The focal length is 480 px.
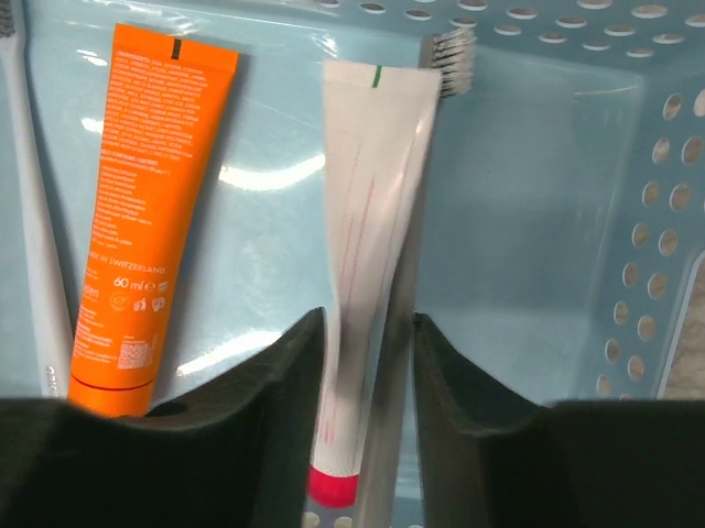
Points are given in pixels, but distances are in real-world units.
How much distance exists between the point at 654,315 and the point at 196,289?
0.556 ft

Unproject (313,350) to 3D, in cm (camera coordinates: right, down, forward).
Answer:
(-1.0, 2.3, 12.9)

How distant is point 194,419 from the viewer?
0.226ft

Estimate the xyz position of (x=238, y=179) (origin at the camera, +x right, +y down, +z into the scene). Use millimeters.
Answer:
(-44, -33, 188)

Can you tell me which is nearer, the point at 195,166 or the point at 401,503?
the point at 195,166

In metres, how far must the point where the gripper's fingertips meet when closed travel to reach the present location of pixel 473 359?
0.07

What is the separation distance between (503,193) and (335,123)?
3.46 inches

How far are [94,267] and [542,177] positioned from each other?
169mm

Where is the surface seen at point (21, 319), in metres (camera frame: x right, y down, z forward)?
(-0.135, 0.023, 0.204)

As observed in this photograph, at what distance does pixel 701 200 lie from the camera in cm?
13.6

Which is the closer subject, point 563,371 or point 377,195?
point 377,195

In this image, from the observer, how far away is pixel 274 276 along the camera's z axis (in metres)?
0.20

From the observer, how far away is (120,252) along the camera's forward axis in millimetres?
172

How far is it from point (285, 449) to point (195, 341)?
0.12 m

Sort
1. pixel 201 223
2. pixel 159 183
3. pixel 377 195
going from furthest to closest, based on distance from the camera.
pixel 201 223 > pixel 159 183 > pixel 377 195

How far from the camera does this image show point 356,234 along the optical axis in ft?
0.40

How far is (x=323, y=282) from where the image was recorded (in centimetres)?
19.4

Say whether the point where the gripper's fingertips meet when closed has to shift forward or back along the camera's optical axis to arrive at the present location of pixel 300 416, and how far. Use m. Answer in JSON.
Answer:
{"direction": "back", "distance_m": 0.038}

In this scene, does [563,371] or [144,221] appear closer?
[144,221]

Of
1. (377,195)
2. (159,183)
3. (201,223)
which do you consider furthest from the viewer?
(201,223)

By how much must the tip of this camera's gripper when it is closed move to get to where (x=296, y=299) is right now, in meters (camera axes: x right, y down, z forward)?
(-0.027, -0.003, 0.047)

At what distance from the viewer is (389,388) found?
0.13m

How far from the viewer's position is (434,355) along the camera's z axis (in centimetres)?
10.4

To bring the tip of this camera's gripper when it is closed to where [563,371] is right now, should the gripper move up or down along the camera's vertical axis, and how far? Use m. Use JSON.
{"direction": "down", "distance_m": 0.027}

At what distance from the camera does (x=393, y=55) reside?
17.5 centimetres

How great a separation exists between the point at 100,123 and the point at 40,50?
0.03m

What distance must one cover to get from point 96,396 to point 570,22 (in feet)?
0.66
